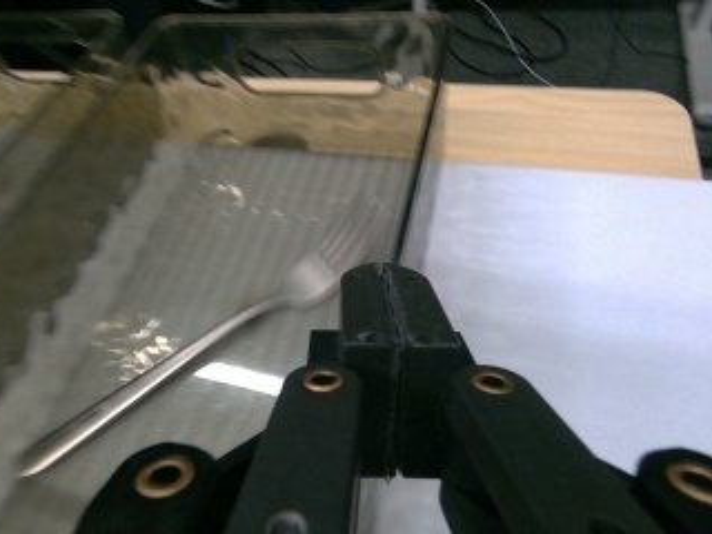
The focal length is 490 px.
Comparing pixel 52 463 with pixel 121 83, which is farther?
pixel 121 83

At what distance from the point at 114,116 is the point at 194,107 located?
0.07 m

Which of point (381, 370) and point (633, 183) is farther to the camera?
point (633, 183)

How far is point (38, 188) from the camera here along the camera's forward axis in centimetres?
19.0

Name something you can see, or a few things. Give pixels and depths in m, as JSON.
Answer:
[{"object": "fork", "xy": [194, 350], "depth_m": 0.220}, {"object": "bare wooden tabletop", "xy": [572, 127], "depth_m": 0.293}]

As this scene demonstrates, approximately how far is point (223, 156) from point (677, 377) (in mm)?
259

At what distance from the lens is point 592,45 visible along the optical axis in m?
1.47

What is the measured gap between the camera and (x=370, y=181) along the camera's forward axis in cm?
27.3

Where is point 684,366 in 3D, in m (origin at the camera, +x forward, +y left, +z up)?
(0.200, -0.131, -0.040)

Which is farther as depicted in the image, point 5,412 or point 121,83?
point 121,83

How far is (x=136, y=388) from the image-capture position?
212 millimetres

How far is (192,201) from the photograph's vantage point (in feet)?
0.91

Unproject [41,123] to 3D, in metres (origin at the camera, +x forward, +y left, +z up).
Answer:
(0.219, 0.149, 0.068)

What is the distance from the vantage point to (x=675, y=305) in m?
0.21

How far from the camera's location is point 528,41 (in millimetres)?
1516

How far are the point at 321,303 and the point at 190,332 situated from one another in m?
0.07

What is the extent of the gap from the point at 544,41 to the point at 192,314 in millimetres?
1602

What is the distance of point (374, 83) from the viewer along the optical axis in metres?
0.26
